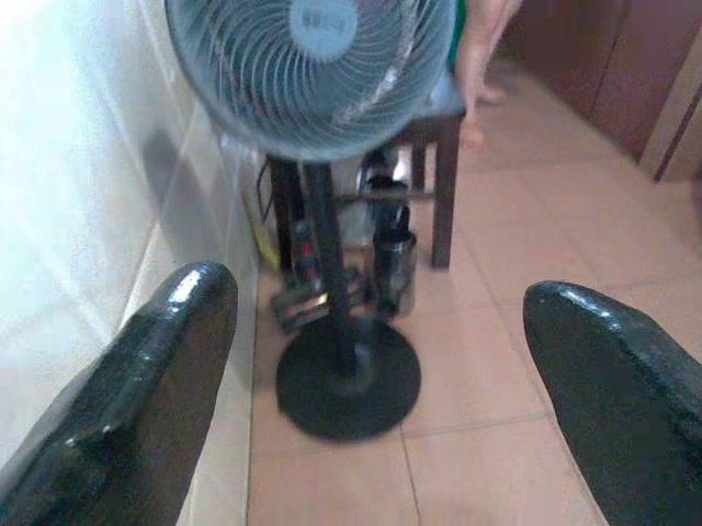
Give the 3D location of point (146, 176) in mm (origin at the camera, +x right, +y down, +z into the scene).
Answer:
(-207, -85, 444)

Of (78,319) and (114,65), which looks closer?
(78,319)

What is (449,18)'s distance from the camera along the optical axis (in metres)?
0.39

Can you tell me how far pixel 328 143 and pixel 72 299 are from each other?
24.8 cm

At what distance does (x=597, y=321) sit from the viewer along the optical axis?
0.08 m

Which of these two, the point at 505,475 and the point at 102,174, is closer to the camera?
the point at 102,174

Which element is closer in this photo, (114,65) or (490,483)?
(114,65)

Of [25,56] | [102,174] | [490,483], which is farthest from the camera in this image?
[490,483]

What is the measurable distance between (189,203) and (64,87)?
0.833 ft

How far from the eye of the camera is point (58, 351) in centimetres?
27.2

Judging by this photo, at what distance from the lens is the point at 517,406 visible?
2.776 feet

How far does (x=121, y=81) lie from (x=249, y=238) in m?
0.61

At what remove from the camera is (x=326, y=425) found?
842 mm

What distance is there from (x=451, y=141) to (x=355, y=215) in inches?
11.81

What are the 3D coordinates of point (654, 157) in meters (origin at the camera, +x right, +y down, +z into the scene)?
(0.870, -0.306, 1.287)

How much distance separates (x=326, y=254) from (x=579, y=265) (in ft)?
2.15

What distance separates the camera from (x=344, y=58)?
0.40 metres

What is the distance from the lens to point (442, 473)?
78.4 centimetres

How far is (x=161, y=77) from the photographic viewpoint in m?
0.53

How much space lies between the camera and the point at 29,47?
0.28 meters

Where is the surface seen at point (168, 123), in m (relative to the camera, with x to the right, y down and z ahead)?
(-0.221, -0.166, 0.529)

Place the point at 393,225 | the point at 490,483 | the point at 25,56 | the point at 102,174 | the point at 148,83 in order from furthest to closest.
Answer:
1. the point at 393,225
2. the point at 490,483
3. the point at 148,83
4. the point at 102,174
5. the point at 25,56

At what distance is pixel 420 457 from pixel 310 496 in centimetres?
20.6
